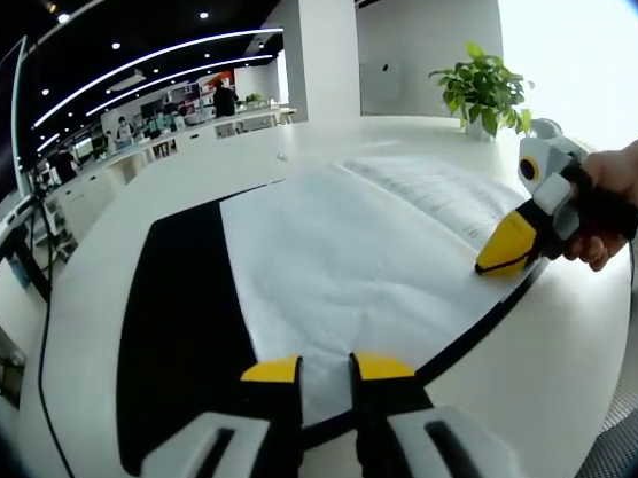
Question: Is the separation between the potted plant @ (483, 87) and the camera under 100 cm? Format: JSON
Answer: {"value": true}

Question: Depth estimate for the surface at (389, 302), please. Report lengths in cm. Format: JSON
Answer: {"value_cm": 14.5}

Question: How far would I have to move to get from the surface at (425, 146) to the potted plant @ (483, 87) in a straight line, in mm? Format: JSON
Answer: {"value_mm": 393}

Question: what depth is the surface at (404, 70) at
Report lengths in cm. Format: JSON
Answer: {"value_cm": 243.5}

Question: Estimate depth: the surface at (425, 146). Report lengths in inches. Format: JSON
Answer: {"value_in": 20.4}

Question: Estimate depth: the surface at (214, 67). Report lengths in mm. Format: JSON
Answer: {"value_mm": 4821}

